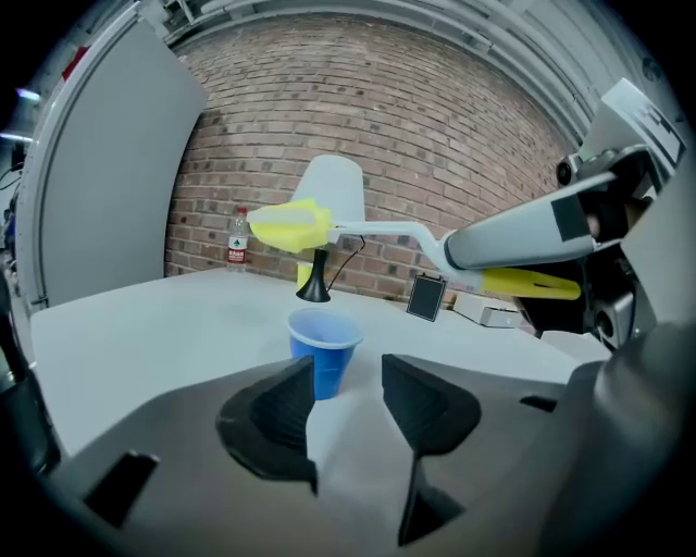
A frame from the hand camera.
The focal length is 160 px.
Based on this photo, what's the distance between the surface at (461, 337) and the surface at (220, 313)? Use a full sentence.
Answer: distance from the surface at (461, 337) to the surface at (220, 313) is roughly 52.6 centimetres
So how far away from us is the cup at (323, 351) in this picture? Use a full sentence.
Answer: From the look of it, the cup at (323, 351) is 11.6 centimetres from the camera.
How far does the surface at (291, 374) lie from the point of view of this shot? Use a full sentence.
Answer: The camera sees the surface at (291, 374) at a depth of 8.2 centimetres.
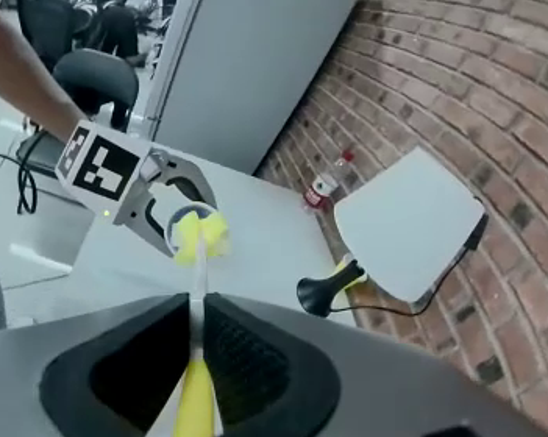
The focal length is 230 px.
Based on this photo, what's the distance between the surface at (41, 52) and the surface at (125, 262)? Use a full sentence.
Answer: distance from the surface at (41, 52) to the surface at (125, 262) is roughly 124.7 centimetres
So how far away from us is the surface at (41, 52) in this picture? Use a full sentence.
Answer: From the look of it, the surface at (41, 52) is 59.4 centimetres from the camera.
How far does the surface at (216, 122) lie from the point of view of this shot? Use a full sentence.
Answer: The camera sees the surface at (216, 122) at a depth of 85.9 centimetres.
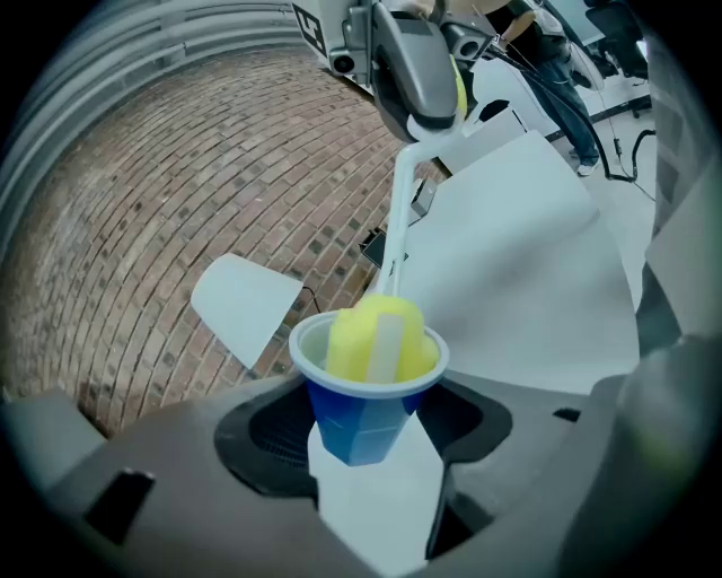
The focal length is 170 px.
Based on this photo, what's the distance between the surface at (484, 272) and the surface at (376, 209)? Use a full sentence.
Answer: distance from the surface at (484, 272) to the surface at (376, 209) is roughly 57.9 centimetres
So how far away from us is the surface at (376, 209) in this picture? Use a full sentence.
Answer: From the look of it, the surface at (376, 209) is 71.1 centimetres from the camera.
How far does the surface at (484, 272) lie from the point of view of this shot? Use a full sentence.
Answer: The camera sees the surface at (484, 272) at a depth of 24.5 centimetres.
